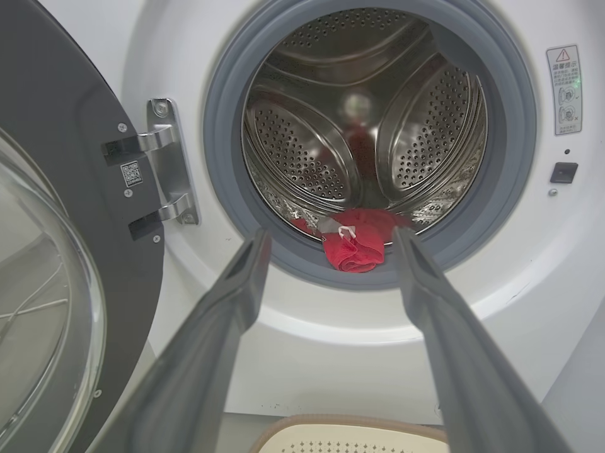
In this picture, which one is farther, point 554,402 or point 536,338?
point 554,402

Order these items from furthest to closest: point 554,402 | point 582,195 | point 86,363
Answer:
point 554,402 → point 582,195 → point 86,363

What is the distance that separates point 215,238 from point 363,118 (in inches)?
17.07

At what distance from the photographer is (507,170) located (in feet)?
0.98

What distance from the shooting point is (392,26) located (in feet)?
1.81

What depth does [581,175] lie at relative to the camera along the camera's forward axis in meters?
0.28

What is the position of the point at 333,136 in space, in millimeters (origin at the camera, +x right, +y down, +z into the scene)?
(68, -201, 690)

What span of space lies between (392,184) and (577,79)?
19.21 inches

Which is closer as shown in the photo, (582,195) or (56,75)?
(56,75)

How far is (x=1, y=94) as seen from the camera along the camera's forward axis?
20.7 centimetres

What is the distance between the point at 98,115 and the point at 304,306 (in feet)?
1.03

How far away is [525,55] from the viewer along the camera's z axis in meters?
0.25

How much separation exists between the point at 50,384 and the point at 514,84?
45.9 centimetres

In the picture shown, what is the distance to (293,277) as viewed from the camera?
41.6cm

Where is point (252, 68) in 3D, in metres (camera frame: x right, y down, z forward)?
(-0.047, -0.149, 0.294)

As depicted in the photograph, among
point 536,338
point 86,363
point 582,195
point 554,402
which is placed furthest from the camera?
point 554,402

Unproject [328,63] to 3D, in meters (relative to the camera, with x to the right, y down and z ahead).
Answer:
(0.052, -0.327, 0.611)

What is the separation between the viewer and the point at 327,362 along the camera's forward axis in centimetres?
46.0

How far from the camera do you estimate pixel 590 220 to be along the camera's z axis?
0.952 feet

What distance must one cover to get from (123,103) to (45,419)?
0.27 meters

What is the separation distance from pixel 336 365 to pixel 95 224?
0.36 m

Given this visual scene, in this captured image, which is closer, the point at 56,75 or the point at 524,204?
the point at 56,75

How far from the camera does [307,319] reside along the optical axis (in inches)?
17.56
